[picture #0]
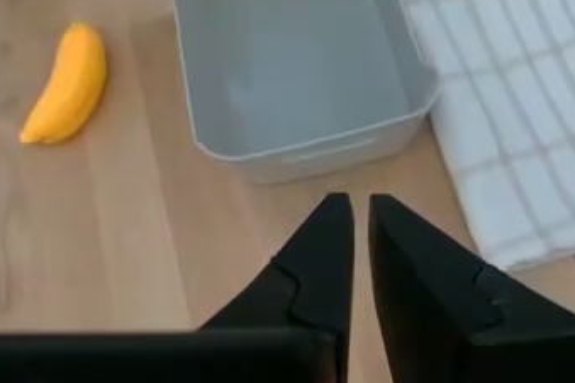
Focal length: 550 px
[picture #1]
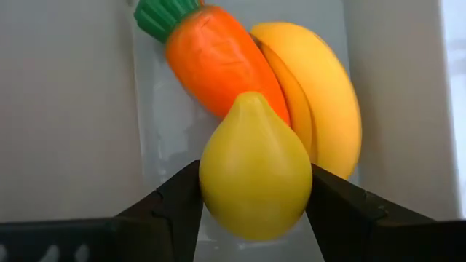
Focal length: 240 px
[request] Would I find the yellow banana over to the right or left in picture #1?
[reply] Right.
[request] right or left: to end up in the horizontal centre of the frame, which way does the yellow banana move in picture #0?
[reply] Right.
